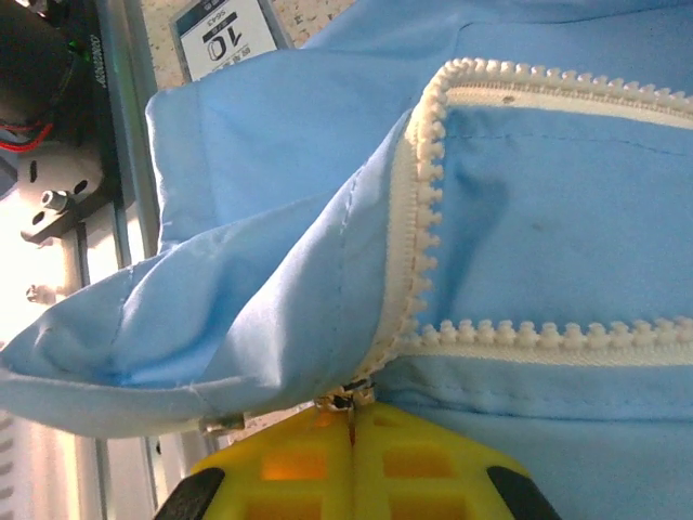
[request] For point [204, 128] and point [495, 420], which is farther from the camera?
[reply] Point [204, 128].
[request] whether point [85, 217] is farther from the viewer than point [303, 128]
Write 1 for yes and 0 for no.
[reply] 1
[request] i need the depth for point [649, 72]
(in inches)
[reply] 4.5 inches.
[request] What distance is point [483, 40] from the camera at? (in inches)
[reply] 5.5 inches.
